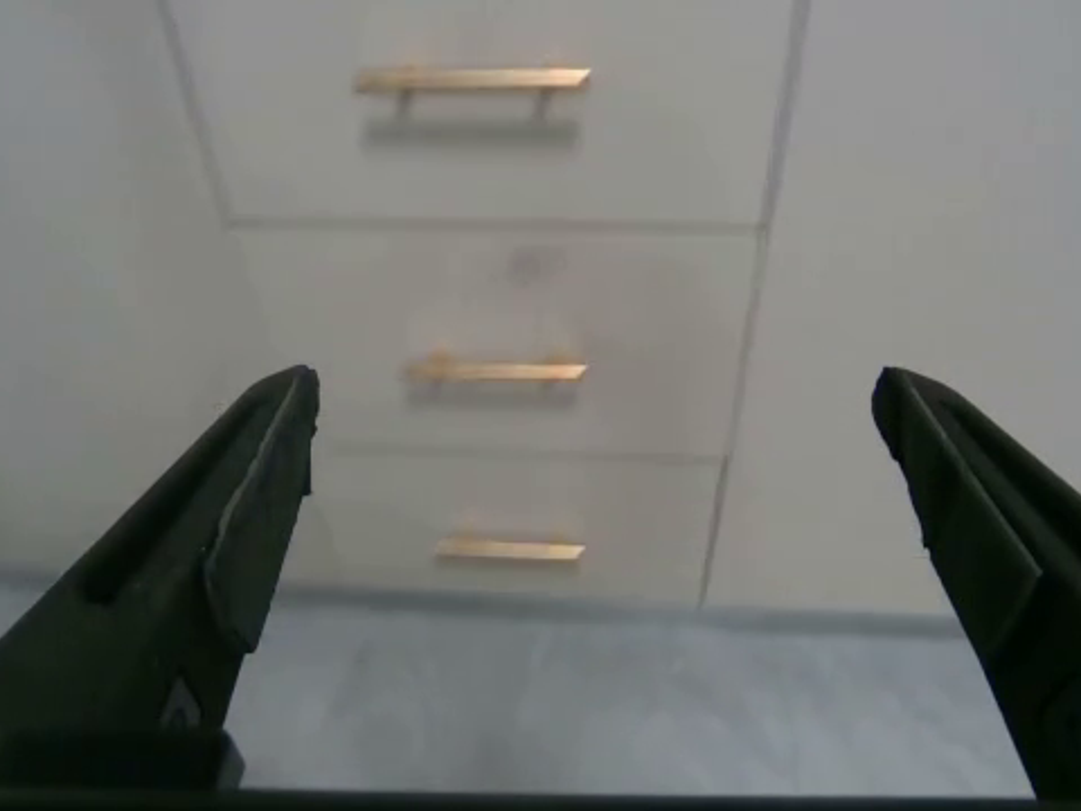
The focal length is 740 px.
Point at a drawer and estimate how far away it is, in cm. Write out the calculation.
Location: (636, 147)
Endpoints: (201, 111), (773, 111)
Size in the image = 773 - 201 = 572 px
Physical size ≈ 38.4 cm
Distance from the camera = focal length × physical size / size in the image = 740 × 38.4 / 572 = 49.7 cm
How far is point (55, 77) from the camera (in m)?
0.498
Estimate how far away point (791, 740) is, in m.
0.782
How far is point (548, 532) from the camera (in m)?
0.723
